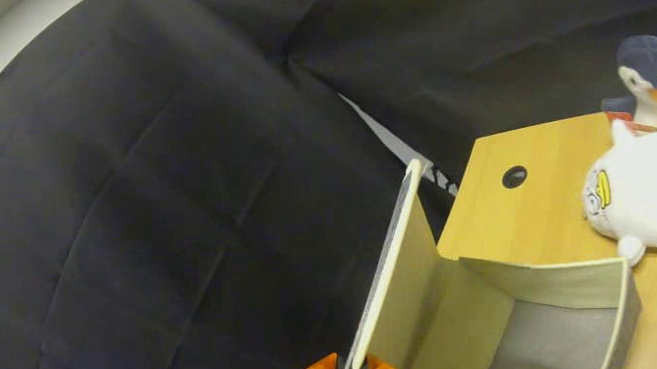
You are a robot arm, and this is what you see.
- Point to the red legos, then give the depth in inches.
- This photo doesn't show any red legos.
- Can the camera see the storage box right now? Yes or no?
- Yes.
